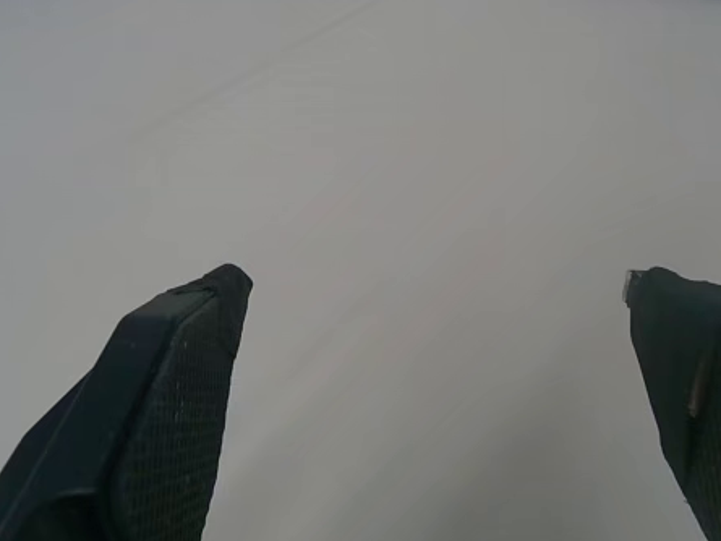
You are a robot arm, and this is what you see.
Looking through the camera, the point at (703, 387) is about 3.0 in away.
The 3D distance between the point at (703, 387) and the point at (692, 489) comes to 0.5 in.
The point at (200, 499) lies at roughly 3.2 in from the camera.
